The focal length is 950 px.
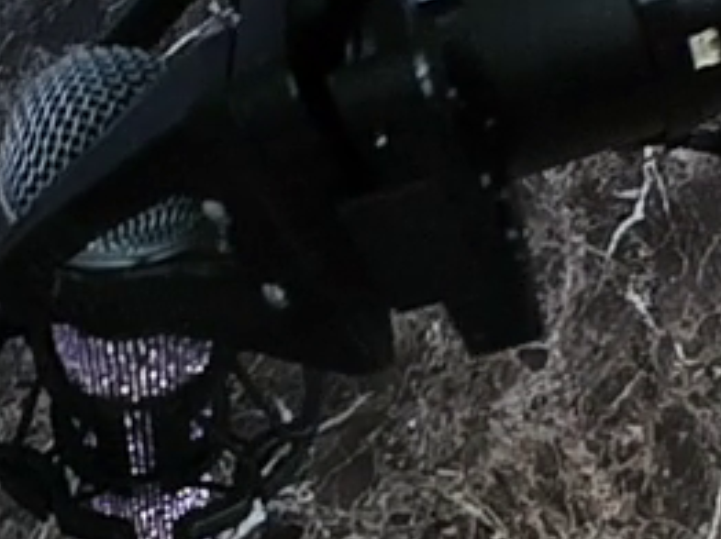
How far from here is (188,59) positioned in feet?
0.490

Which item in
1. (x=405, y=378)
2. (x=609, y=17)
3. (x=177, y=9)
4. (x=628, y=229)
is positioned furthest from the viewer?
(x=628, y=229)

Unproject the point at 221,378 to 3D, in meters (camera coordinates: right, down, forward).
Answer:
(-0.035, 0.028, 0.236)

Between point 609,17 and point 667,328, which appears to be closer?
point 609,17

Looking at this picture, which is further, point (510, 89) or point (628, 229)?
point (628, 229)

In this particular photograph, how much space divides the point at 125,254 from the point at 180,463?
78mm

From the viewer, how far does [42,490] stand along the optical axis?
227 millimetres

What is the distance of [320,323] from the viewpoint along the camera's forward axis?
0.543 feet

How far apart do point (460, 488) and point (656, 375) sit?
13.2 centimetres

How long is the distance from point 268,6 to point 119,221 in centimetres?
4.5

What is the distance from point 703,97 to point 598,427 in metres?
0.359

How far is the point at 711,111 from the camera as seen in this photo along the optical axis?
15.3 cm

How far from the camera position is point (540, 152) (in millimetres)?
156

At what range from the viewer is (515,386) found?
49.3cm

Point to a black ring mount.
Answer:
[20,427]

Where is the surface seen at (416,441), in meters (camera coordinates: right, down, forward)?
(0.029, 0.086, 0.471)

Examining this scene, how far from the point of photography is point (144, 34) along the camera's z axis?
18.6cm

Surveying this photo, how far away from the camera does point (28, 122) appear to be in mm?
178
